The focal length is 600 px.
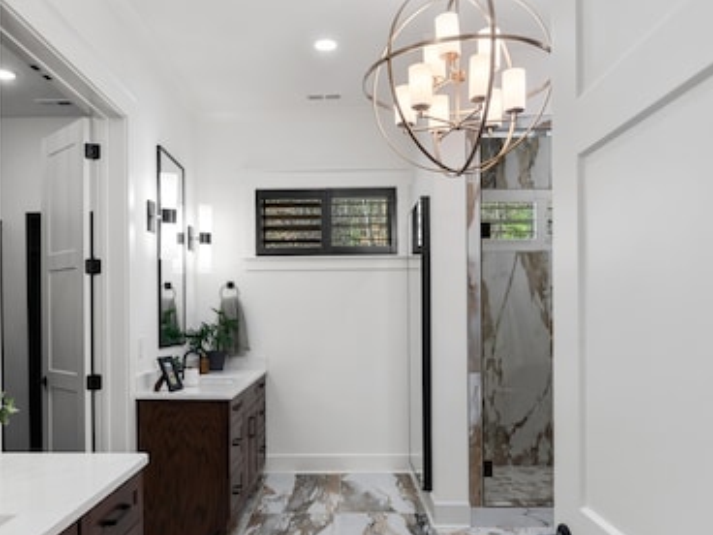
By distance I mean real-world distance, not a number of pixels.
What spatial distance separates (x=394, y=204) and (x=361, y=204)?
259 millimetres

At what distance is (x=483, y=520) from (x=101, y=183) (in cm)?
286

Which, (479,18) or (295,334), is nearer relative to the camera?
(479,18)

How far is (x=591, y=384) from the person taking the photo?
100cm

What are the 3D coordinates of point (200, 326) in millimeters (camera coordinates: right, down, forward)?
(-1211, 464, 4564)

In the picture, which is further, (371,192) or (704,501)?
(371,192)

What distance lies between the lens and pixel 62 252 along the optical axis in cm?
312

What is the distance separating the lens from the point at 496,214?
13.6 ft

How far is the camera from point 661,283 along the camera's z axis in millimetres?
791

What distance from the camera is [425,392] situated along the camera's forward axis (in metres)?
3.78

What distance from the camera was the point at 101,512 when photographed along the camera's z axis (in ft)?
4.84

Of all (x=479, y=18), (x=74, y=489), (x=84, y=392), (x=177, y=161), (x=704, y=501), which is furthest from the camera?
(x=177, y=161)

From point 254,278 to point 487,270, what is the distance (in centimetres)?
177

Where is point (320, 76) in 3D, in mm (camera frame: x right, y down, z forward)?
(-246, -1242, 4074)

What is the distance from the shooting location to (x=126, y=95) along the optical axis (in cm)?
307

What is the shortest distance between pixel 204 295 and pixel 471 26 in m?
2.66

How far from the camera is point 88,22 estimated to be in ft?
8.66

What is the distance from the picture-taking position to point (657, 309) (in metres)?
0.80

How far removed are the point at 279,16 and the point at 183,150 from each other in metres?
1.42

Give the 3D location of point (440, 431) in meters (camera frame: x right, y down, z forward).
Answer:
(0.50, 0.98, 3.53)

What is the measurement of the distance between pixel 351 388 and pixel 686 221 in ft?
13.4

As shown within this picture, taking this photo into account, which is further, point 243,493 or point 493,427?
point 493,427

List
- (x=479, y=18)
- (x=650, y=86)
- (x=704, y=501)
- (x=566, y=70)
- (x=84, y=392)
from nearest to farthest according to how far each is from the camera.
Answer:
(x=704, y=501), (x=650, y=86), (x=566, y=70), (x=84, y=392), (x=479, y=18)
